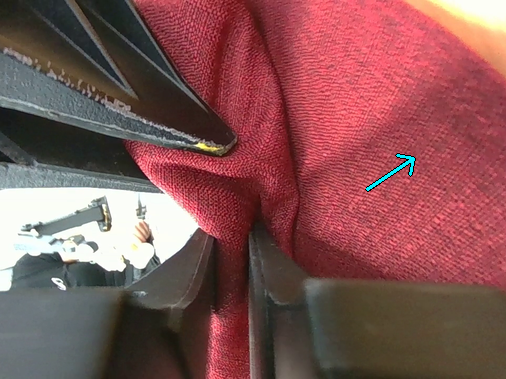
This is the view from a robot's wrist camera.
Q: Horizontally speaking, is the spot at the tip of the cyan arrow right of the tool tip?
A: yes
